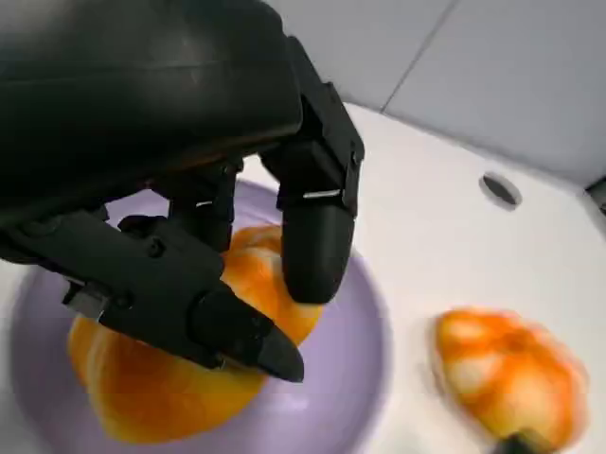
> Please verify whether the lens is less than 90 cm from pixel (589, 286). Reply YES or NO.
YES
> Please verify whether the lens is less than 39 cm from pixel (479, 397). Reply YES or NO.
YES
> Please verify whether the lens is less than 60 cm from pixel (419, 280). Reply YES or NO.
YES
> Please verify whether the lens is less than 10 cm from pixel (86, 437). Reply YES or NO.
NO
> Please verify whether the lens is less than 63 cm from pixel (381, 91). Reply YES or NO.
YES
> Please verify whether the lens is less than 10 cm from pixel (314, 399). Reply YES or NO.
NO
